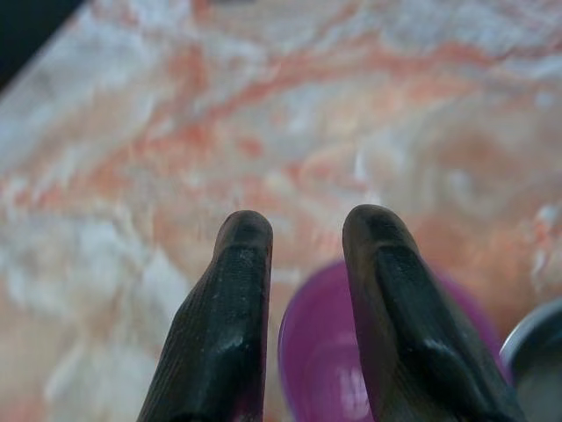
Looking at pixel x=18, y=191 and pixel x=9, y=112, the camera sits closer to pixel x=18, y=191.
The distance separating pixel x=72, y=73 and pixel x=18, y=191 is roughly 7 in.
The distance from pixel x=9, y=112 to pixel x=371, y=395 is 16 in.
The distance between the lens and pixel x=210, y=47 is 16 in.
